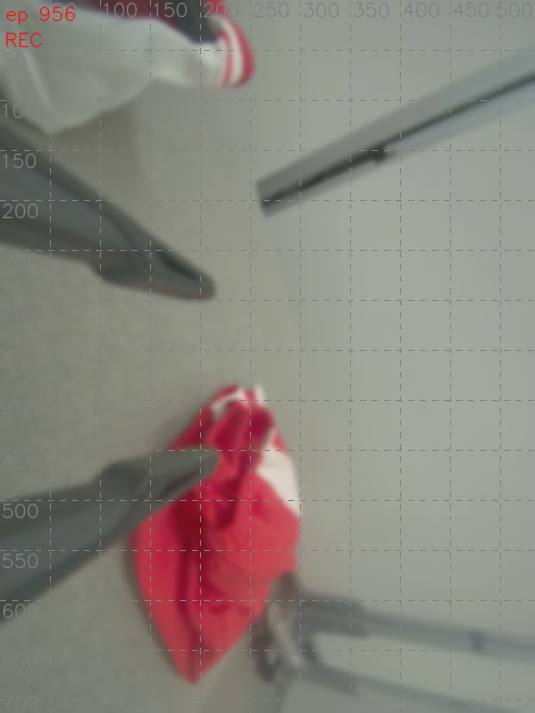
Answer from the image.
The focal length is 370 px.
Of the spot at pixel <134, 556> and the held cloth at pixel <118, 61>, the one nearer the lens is the held cloth at pixel <118, 61>.
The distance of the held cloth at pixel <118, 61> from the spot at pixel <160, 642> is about thirty-one centimetres.
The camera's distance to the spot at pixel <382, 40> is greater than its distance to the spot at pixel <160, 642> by thirty-nine centimetres.
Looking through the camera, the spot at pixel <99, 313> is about twenty-one centimetres away.
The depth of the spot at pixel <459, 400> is sixty-eight centimetres.
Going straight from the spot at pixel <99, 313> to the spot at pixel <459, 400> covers sixty-six centimetres.
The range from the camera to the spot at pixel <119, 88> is seventeen centimetres.
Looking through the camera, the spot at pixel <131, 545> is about twenty centimetres away.
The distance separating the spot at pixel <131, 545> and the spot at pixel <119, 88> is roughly twenty-four centimetres.
